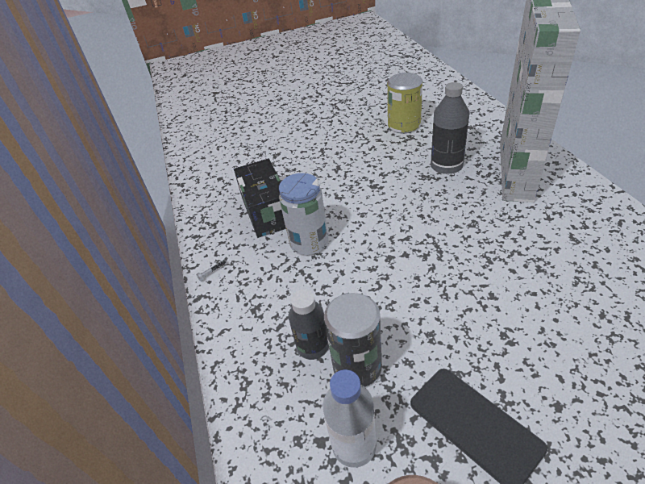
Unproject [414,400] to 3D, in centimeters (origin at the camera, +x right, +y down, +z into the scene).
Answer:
(11.5, 19.7, 57.6)

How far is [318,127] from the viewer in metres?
1.086

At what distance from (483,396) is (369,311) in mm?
183

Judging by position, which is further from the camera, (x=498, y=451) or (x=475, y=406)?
(x=475, y=406)

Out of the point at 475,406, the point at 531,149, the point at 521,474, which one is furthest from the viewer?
the point at 531,149

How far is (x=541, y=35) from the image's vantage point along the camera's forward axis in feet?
2.069

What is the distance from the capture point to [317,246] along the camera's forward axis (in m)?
0.775

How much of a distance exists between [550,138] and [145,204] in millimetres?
1353

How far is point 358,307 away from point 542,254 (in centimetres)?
36.4

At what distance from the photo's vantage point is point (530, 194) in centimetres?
81.1

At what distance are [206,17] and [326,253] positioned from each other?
1052 mm

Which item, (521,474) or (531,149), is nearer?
(521,474)

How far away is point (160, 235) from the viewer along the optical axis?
5.773ft

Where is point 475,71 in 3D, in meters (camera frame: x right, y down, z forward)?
(0.865, -0.966, 2.621)

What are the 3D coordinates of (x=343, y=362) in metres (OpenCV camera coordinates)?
(0.026, 0.147, 0.564)

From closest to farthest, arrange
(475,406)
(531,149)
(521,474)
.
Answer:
(521,474), (475,406), (531,149)

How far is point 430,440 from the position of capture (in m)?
0.547

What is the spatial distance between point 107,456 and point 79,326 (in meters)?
0.206

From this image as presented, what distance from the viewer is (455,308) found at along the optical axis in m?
0.678

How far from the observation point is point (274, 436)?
1.875ft

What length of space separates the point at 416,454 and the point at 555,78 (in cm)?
54.7

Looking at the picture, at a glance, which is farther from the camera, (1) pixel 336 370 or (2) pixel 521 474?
(1) pixel 336 370

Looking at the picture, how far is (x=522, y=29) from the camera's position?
0.785 m
